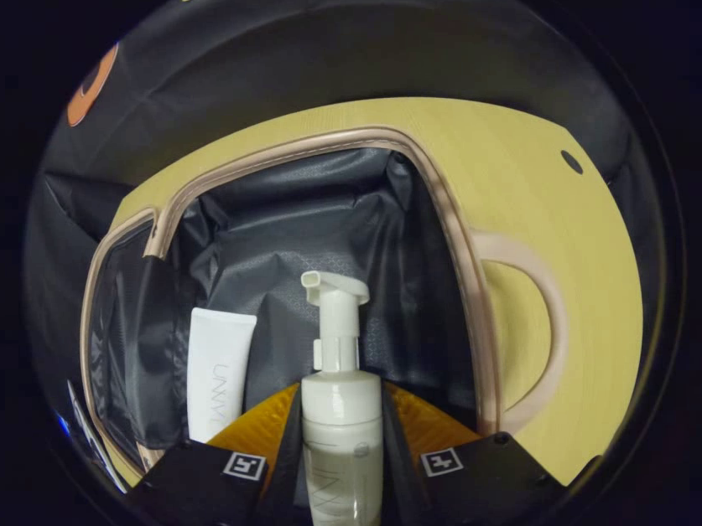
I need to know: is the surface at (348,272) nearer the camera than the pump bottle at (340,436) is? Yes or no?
no
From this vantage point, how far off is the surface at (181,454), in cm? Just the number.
5.6
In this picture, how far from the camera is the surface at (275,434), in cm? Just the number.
8.6
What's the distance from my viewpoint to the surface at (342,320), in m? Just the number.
0.127
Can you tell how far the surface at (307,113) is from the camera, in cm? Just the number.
39.3
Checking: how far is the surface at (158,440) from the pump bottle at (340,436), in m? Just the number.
0.185
